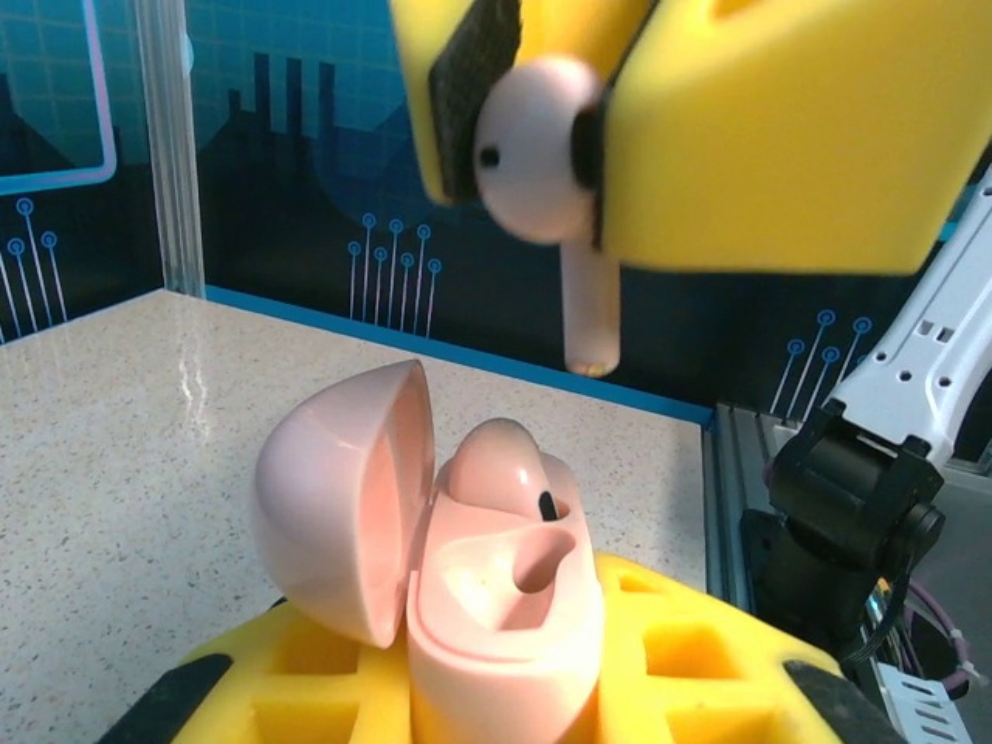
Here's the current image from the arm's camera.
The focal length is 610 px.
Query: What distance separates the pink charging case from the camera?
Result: Approximately 5.6 cm.
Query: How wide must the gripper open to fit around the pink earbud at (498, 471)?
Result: That'd be about 1.2 cm.
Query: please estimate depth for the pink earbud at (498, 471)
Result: I'd say 7.5 cm.
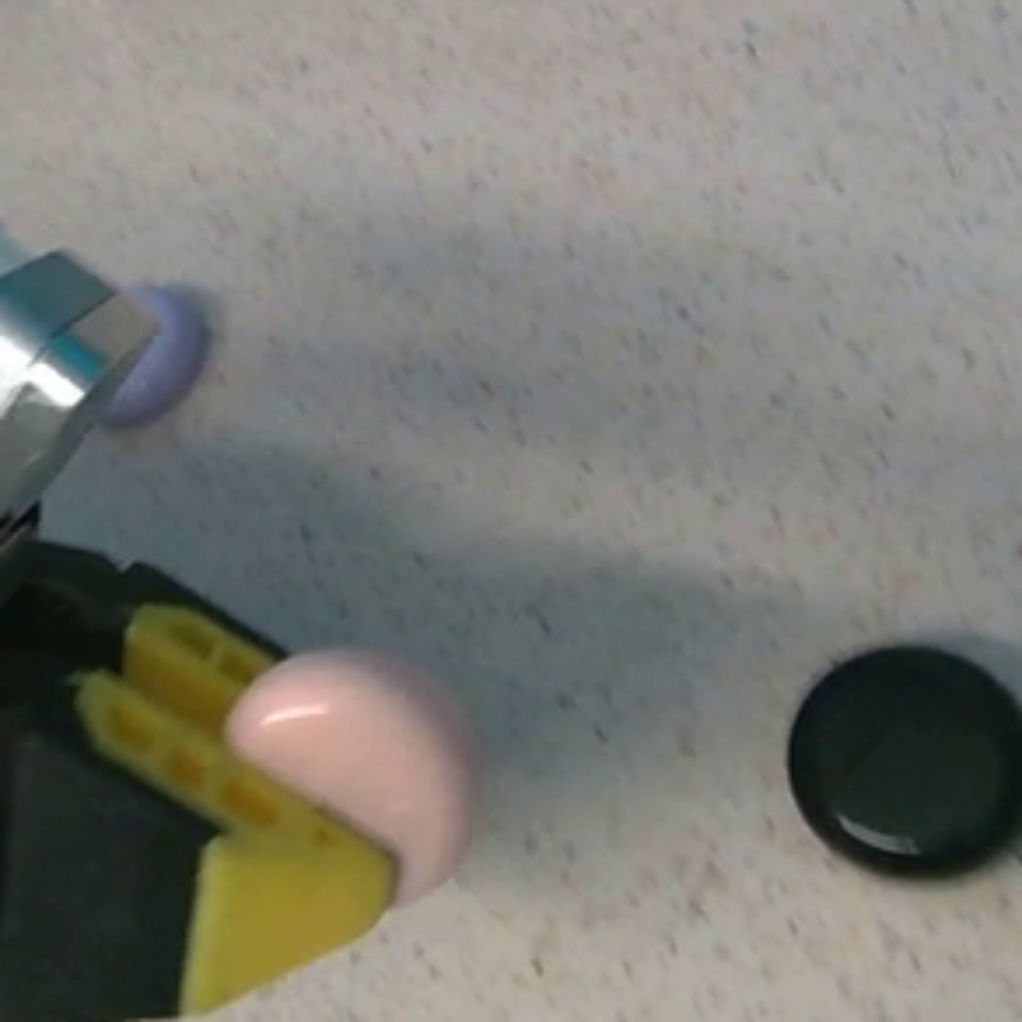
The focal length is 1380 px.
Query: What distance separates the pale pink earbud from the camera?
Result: Approximately 23.3 cm.
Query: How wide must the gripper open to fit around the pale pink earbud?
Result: That'd be about 2.9 cm.
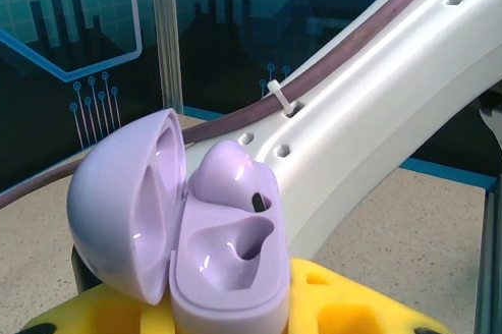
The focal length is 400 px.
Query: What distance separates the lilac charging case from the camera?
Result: Approximately 6.7 cm.
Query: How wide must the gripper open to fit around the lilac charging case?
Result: That'd be about 4.3 cm.
